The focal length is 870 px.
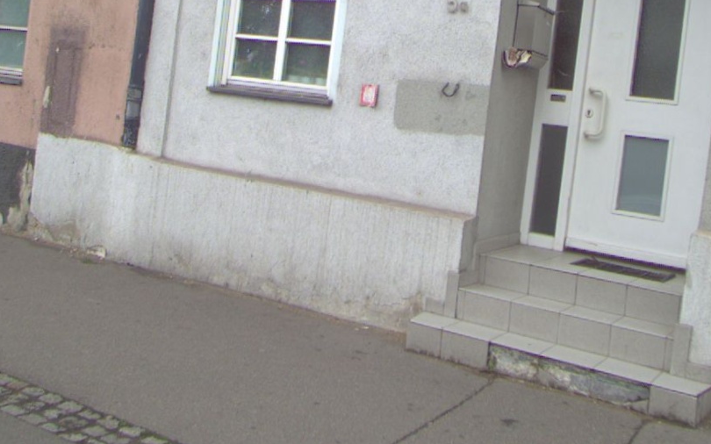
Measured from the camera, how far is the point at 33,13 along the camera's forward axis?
25.1ft

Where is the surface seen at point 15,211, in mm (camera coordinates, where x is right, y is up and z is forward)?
(-3073, 100, 7797)

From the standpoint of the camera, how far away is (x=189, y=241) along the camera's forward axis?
6.72 metres

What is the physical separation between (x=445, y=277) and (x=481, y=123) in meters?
0.98

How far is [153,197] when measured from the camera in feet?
22.8

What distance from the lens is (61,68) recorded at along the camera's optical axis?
7.49m

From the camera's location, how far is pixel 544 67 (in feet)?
20.0

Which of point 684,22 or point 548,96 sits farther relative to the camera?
point 684,22

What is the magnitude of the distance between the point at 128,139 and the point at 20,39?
1.88 meters

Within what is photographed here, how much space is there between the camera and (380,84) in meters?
6.03

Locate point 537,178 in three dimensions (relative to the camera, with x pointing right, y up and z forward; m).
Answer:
(1.33, 0.31, 6.35)

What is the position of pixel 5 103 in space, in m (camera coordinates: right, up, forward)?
(-3.23, 1.05, 7.86)

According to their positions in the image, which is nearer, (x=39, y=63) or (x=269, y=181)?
(x=269, y=181)

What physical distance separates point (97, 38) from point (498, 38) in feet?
11.8

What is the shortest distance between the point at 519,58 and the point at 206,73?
100 inches

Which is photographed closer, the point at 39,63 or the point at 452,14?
the point at 452,14

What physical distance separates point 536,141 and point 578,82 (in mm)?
508

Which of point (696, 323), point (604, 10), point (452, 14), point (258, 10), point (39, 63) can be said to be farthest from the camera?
point (39, 63)

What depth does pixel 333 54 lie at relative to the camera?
6.29 meters

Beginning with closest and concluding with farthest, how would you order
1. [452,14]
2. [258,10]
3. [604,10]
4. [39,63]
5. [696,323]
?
[696,323], [452,14], [604,10], [258,10], [39,63]

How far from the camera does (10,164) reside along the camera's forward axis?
7829mm

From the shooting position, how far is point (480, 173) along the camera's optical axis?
5.67 meters

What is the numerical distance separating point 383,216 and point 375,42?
1192 millimetres
